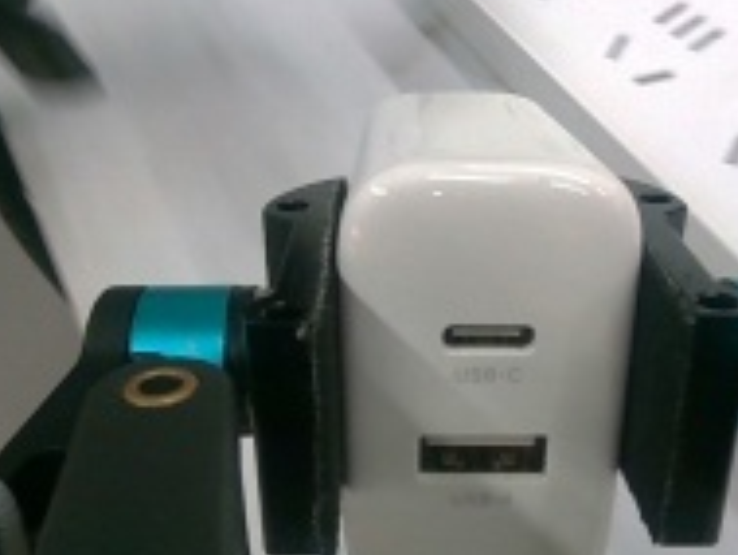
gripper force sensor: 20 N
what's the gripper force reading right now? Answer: 20 N
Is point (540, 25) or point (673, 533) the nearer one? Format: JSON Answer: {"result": "point (673, 533)"}
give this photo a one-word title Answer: charger
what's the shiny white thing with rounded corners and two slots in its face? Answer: a usb charger
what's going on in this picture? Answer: a robot gripper with black jaws is holding a white usb charger above a blurry pale surface.
